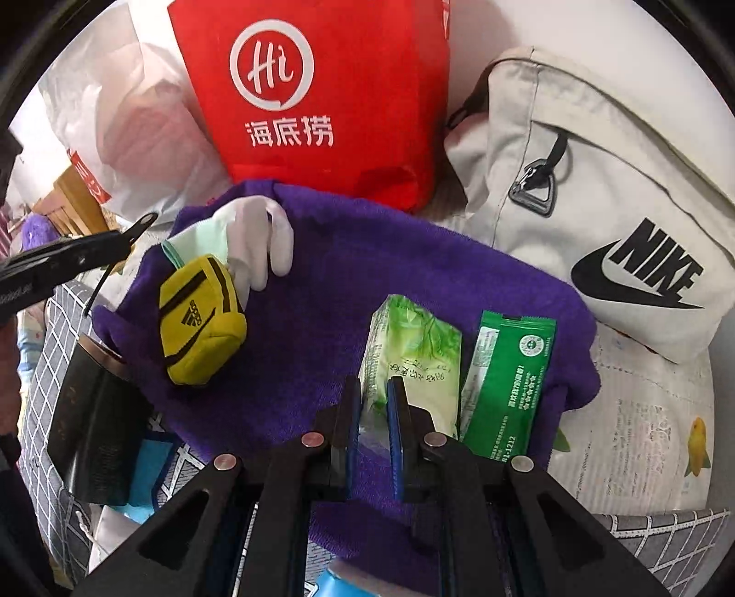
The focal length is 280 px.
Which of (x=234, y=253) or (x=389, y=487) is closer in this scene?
(x=389, y=487)

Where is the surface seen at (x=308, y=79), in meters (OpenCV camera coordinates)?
(-0.047, -0.169, 0.150)

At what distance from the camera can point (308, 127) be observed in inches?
7.42

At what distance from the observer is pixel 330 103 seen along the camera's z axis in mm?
164

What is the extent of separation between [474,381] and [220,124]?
0.322 metres

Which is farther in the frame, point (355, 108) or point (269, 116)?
point (269, 116)

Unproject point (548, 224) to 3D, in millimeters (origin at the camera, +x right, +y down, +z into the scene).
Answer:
(117, -59, 156)

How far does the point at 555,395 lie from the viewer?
0.132 m

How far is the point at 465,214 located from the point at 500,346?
12.5cm

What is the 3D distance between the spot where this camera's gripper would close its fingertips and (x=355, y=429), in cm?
4.5

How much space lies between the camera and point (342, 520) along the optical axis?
122mm

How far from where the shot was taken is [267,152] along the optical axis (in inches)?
8.82

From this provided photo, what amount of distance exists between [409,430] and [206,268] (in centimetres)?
19.3

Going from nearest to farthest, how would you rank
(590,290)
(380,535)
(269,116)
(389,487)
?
(380,535), (389,487), (590,290), (269,116)

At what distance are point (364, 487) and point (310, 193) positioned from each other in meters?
0.231

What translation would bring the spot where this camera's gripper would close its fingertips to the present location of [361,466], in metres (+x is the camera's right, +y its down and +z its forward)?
(-0.008, 0.052, 0.016)

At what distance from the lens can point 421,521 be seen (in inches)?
4.77

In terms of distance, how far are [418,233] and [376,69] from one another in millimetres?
126

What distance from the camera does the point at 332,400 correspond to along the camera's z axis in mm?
168

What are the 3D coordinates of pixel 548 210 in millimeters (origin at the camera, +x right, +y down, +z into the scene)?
(116, -67, 152)

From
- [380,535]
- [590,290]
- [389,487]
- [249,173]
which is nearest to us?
[380,535]

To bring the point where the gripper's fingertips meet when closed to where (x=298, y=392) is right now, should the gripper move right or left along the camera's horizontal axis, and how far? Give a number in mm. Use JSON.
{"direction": "left", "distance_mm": 49}

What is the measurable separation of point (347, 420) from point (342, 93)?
0.203 metres

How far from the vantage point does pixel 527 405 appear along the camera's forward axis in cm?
14.1

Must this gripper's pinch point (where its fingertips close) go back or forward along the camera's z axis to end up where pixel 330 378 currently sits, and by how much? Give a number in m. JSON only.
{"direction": "forward", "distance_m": 0.046}

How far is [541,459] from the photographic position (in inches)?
4.56

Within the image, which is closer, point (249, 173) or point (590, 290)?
point (590, 290)
